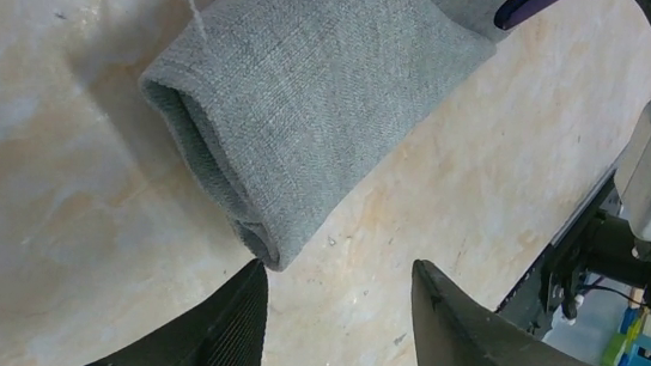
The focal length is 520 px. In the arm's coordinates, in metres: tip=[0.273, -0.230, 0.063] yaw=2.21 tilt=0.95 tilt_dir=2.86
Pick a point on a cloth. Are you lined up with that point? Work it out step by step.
Cloth: pixel (326, 52)
Spot straight below the gripper: (276, 246)
Error right in the image ~ 0.013 m
Error up in the image ~ 0.060 m
Image right, in the arm's axes = (cos(yaw), sin(yaw)) = (cos(2.21), sin(2.21)) = (-0.597, 0.803)
Image up, in the arm's axes = (-sin(yaw), cos(yaw)) = (-0.803, -0.597)
Move = error right * image right + error up * image up = 0.013 * (-0.597, 0.803) + 0.060 * (-0.803, -0.597) = (-0.056, -0.025) m
Target = tip + move = (0.273, -0.230) + (-0.056, -0.025) = (0.217, -0.255) m
Length of the move = sqrt((-0.056)**2 + (-0.025)**2) = 0.061 m
Lined up (within 0.02 m)? 0.061 >= 0.02, so no
